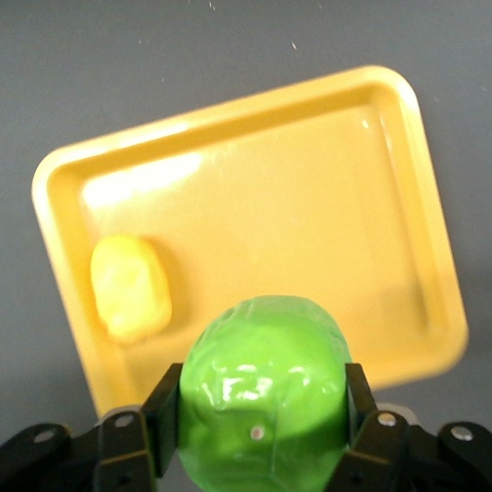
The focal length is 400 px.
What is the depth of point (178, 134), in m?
0.334
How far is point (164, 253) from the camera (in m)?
0.360
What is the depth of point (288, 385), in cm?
12.1
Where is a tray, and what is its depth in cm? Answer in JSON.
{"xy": [295, 190], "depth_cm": 35.5}
